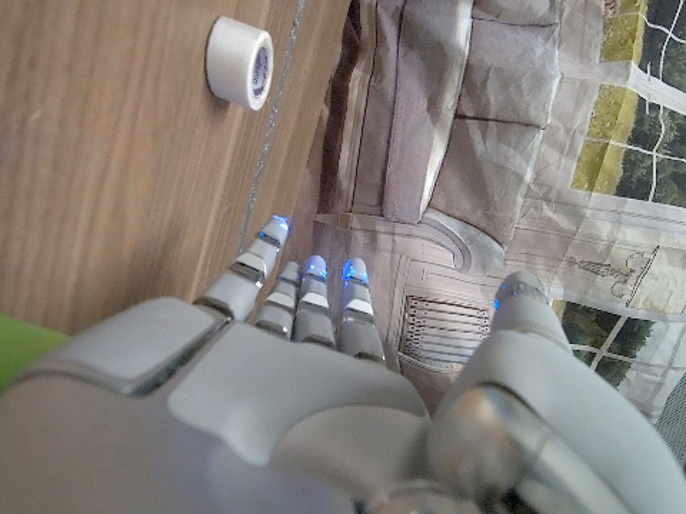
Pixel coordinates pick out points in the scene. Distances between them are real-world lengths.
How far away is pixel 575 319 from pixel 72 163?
75.3 centimetres

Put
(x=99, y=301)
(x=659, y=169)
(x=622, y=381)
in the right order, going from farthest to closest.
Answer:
(x=622, y=381) → (x=659, y=169) → (x=99, y=301)

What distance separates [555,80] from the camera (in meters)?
0.518

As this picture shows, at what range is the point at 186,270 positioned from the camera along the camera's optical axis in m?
0.236

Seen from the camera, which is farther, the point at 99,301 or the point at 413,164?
the point at 413,164

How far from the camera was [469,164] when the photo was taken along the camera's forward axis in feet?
1.886

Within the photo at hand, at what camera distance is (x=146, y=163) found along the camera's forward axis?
0.162m

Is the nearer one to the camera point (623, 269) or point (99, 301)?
point (99, 301)

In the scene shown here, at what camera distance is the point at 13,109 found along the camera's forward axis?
0.099m

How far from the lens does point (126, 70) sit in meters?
0.135

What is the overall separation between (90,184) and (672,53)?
831 mm

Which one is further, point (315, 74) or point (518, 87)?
point (518, 87)

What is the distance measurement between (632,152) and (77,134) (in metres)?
0.707

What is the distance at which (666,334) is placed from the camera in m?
0.578

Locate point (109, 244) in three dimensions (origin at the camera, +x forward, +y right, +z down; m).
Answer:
(0.153, -0.110, -0.005)

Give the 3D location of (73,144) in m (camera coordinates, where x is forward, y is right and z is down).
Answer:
(0.121, -0.099, -0.038)

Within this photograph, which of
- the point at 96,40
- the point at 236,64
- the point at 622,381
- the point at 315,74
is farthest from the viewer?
the point at 622,381

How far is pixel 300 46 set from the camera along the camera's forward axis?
359mm

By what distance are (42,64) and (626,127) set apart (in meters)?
0.702

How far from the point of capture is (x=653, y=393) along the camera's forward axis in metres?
0.617

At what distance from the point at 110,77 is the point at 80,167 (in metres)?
0.035

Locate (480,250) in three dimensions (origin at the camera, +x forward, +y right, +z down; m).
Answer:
(0.593, 0.261, -0.010)

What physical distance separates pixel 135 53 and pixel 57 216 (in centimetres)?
6.9
